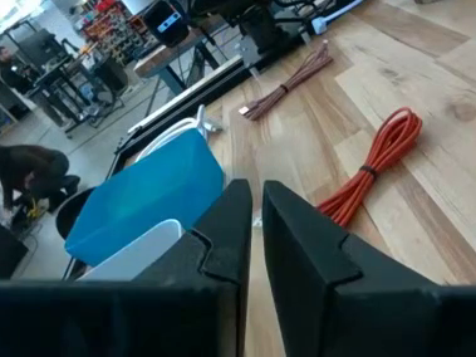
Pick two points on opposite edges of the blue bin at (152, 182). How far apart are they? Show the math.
Real span ≈ 19.7 cm
Opposite edges: (70, 253), (216, 162)
Span in the image = sqrt((216 - 70)^2 + (253 - 162)^2) = 172 px
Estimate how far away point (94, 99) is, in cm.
543.8
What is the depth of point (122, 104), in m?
5.537
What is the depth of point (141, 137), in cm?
82.5
